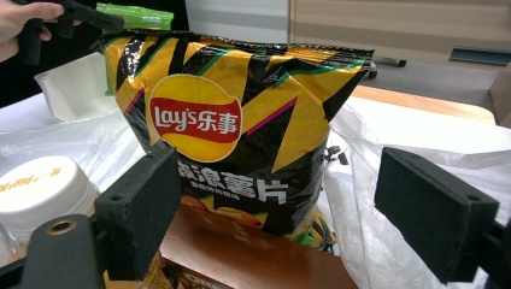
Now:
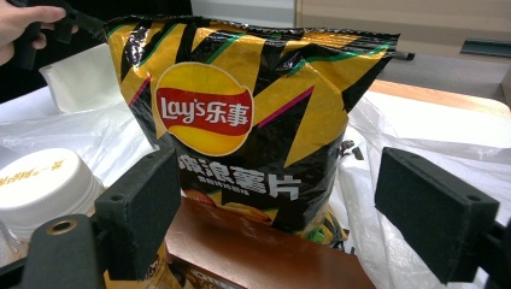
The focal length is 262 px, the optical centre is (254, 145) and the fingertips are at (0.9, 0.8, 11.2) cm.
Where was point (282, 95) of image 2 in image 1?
[268, 105]
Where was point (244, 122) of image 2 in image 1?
[233, 130]
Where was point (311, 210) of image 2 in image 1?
[299, 213]
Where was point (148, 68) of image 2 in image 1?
[142, 78]
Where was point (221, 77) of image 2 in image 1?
[211, 88]
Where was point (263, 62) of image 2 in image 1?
[250, 74]
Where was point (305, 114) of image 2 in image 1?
[290, 123]
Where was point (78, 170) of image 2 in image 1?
[76, 176]
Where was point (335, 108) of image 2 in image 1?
[317, 118]
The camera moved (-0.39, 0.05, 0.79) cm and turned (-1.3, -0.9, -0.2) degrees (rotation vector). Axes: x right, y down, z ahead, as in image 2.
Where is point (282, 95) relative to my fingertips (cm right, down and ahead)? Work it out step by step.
Same point in image 1: (268, 105)
Lens distortion: small
Corrected for the turn = (268, 105) rotated by (1.3, 0.9, 0.2) degrees = (272, 99)
Shift in x = 272 - 282 = -10 px
Pixels from centre = 272 - 254 = 18 px
Depth = (focal length × move right - pixels from centre × move ahead) / shift = (262 × (-0.39) - 18 × 0.79) / (-10) = (-102.18 - 14.22) / (-10) = -116.4 / (-10) = 11.6 cm
Right of the camera = (x - centre x) × depth / focal length = (282 - 254) × 11.6 / 262 = 1.2 cm
Down from the camera = (y - centre y) × depth / focal length = (95 - 145) × 11.6 / 262 = -2.2 cm
From the fingertips = (right, down, depth) - fingertips = (1.2, -2.2, 11.6) - (0.9, 0.8, 11.2) = (0.3, -3.0, 0.4) cm
Is that point where the fingertips would close? no
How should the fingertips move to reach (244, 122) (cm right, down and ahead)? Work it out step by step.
Same point in image 1: (233, 130)
Lens distortion: small
Corrected for the turn = (233, 130) rotated by (1.3, 0.9, 0.2) degrees = (237, 124)
Shift in x = 237 - 244 = -7 px, too small to triangulate
Depth by eye ≈ 13.9 cm
Right of the camera = (x - centre x) × depth / focal length = (244 - 254) × 13.9 / 262 = -0.5 cm
Down from the camera = (y - centre y) × depth / focal length = (122 - 145) × 13.9 / 262 = -1.2 cm
From the fingertips = (right, down, depth) - fingertips = (-0.5, -1.2, 13.9) - (0.9, 0.8, 11.2) = (-1.4, -2.0, 2.7) cm
Is that point where the fingertips would close? no
